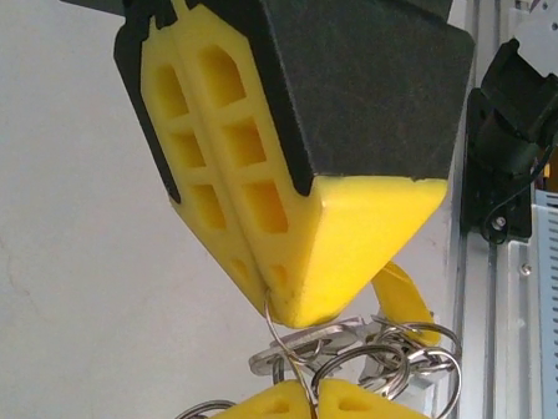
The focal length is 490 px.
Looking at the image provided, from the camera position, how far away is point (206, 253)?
0.445 metres

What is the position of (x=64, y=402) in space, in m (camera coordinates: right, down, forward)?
(-0.161, 0.145, 0.372)

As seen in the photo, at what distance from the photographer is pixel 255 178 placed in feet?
0.288

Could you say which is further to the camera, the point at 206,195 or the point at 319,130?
the point at 206,195

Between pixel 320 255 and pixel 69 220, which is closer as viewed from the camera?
pixel 320 255

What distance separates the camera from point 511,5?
0.677m

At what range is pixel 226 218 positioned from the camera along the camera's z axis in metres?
0.100

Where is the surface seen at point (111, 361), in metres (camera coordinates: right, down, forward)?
(-0.132, 0.119, 0.390)

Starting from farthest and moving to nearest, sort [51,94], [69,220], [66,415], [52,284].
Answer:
[51,94], [69,220], [52,284], [66,415]

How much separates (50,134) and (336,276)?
1.598 feet

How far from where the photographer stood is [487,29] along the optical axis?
644 millimetres

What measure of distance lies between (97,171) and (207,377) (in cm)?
22.9

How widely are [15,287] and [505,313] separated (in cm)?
42.5

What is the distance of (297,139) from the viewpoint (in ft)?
0.243

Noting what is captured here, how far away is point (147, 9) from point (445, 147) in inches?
2.46

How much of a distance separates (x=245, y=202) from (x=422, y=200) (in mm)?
33

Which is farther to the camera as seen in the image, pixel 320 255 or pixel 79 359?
pixel 79 359

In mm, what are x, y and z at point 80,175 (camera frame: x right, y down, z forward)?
(-190, -33, 483)

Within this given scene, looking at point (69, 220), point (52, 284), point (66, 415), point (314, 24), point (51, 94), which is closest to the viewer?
point (314, 24)

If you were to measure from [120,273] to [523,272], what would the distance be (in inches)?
14.61

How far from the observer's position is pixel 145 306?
41.6cm

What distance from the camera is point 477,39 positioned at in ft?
2.071

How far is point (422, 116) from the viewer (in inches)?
3.53
